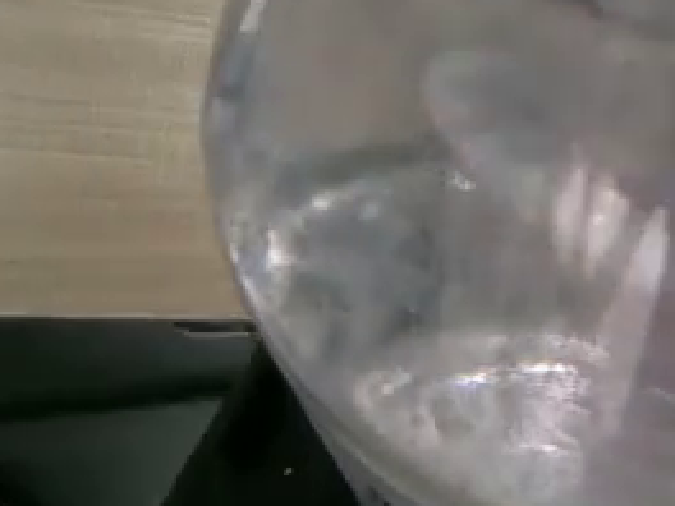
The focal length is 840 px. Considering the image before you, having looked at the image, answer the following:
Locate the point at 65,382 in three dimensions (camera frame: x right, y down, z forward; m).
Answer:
(-0.324, 0.159, 1.114)

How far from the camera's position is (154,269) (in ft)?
1.283

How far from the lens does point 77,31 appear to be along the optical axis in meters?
0.400

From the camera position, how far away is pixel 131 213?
1.291ft

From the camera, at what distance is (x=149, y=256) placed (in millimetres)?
392

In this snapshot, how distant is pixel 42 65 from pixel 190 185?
0.080 m

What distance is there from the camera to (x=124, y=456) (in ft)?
3.659

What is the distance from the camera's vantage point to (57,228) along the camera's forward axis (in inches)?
15.38

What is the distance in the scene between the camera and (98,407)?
1117mm

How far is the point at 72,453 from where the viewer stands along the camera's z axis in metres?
1.111

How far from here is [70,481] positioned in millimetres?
1108

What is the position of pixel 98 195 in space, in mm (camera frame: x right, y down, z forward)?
(-101, -25, 393)

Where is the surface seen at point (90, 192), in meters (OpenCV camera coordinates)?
(-0.104, -0.026, 0.393)
